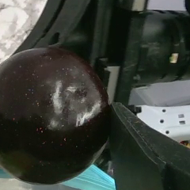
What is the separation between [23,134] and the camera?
4.83 inches

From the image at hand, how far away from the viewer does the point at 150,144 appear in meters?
0.096

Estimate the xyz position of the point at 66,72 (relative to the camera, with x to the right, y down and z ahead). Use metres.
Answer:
(-0.013, -0.010, 0.133)

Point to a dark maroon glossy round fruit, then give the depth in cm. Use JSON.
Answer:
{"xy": [46, 116], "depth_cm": 12.3}

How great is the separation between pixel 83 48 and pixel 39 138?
8.3 centimetres

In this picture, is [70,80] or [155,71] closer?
[70,80]

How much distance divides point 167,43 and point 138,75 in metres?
0.030

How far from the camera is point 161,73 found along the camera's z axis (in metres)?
0.224

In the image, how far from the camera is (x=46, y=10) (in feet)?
0.660

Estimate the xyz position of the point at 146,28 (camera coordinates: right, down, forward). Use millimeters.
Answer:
(34, -45, 210)

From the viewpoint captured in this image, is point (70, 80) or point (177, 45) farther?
point (177, 45)

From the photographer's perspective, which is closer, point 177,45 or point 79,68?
point 79,68

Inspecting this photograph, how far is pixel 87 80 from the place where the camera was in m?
0.138

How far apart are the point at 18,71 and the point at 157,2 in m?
0.617

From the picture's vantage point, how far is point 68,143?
0.126 m

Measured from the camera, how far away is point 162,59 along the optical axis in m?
0.217

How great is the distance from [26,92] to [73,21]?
2.67 inches

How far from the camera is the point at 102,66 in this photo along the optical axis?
0.189 m
